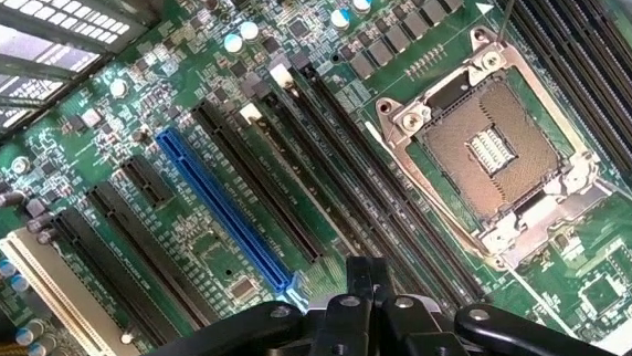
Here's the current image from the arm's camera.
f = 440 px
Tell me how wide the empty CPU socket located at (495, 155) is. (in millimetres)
That'd be about 48 millimetres.
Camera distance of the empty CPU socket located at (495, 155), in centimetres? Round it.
Somewhere near 21 centimetres.
